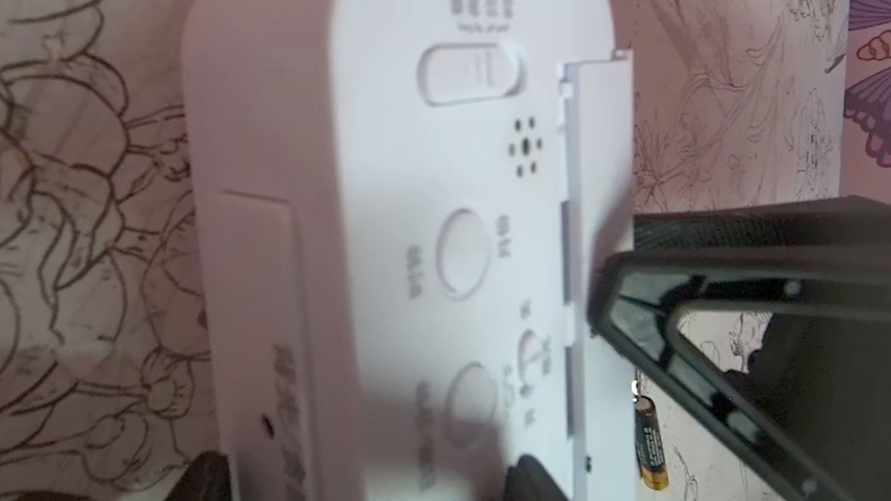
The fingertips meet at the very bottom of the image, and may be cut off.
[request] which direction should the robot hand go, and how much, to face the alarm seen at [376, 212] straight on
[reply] right 0.1 cm / up 5.1 cm
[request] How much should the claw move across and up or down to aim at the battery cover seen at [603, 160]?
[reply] right 4.6 cm / up 3.9 cm
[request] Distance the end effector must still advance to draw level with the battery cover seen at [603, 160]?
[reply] approximately 3.8 cm
